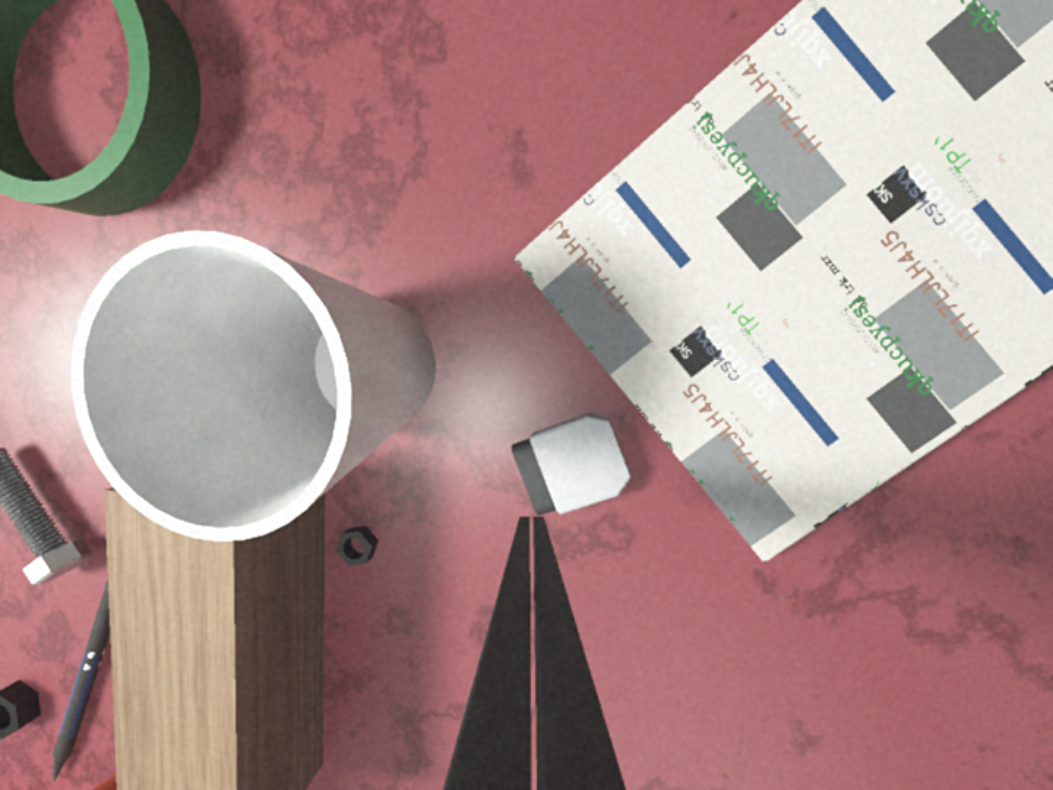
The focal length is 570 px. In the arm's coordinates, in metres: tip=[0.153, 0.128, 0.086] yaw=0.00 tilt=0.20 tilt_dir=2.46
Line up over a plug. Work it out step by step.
Plug: pixel (572, 464)
Spot straight below the gripper: (549, 485)
Error right in the image: about 0.008 m
Error up in the image: about 0.008 m
Image right, in the arm's axes = (cos(yaw), sin(yaw)) = (cos(0.00), sin(0.00)) = (1.000, 0.000)
Image up, in the arm's axes = (-sin(yaw), cos(yaw)) = (0.000, 1.000)
Move = error right * image right + error up * image up = 0.008 * (1.000, 0.000) + 0.008 * (0.000, 1.000) = (0.008, 0.008) m
Goal = tip + move = (0.153, 0.128) + (0.008, 0.008) = (0.161, 0.136) m
Length of the move = sqrt(0.008^2 + 0.008^2) = 0.011 m
Lined up to begin with (within 0.02 m)? 0.011 < 0.02, so yes
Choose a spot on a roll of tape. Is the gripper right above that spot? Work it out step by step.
Roll of tape: pixel (144, 126)
Spot straight below the gripper: (549, 485)
Error right in the image: about -0.138 m
Error up in the image: about 0.124 m
Image right, in the arm's axes = (cos(yaw), sin(yaw)) = (cos(0.00), sin(0.00)) = (1.000, 0.000)
Image up, in the arm's axes = (-sin(yaw), cos(yaw)) = (0.000, 1.000)
Move = error right * image right + error up * image up = -0.138 * (1.000, 0.000) + 0.124 * (0.000, 1.000) = (-0.138, 0.124) m
Goal = tip + move = (0.153, 0.128) + (-0.138, 0.124) = (0.015, 0.252) m
Length of the move = sqrt((-0.138)^2 + 0.124^2) = 0.186 m
Lined up (within 0.02 m)? 0.186 >= 0.02, so no
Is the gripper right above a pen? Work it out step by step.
Pen: pixel (82, 685)
Spot straight below the gripper: (549, 485)
Error right in the image: about -0.205 m
Error up in the image: about -0.097 m
Image right, in the arm's axes = (cos(yaw), sin(yaw)) = (cos(0.00), sin(0.00)) = (1.000, 0.000)
Image up, in the arm's axes = (-sin(yaw), cos(yaw)) = (0.000, 1.000)
Move = error right * image right + error up * image up = -0.205 * (1.000, 0.000) + (-0.097) * (0.000, 1.000) = (-0.205, -0.097) m
Goal = tip + move = (0.153, 0.128) + (-0.205, -0.097) = (-0.052, 0.031) m
Length of the move = sqrt((-0.205)^2 + (-0.097)^2) = 0.227 m
Lined up (within 0.02 m)? 0.227 >= 0.02, so no
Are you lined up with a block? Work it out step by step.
Block: pixel (215, 654)
Spot straight below the gripper: (549, 485)
Error right in the image: about -0.100 m
Error up in the image: about -0.045 m
Image right, in the arm's axes = (cos(yaw), sin(yaw)) = (cos(0.00), sin(0.00)) = (1.000, 0.000)
Image up, in the arm's axes = (-sin(yaw), cos(yaw)) = (0.000, 1.000)
Move = error right * image right + error up * image up = -0.100 * (1.000, 0.000) + (-0.045) * (0.000, 1.000) = (-0.100, -0.045) m
Goal = tip + move = (0.153, 0.128) + (-0.100, -0.045) = (0.053, 0.083) m
Length of the move = sqrt((-0.100)^2 + (-0.045)^2) = 0.110 m
Lined up (within 0.02 m)? 0.110 >= 0.02, so no
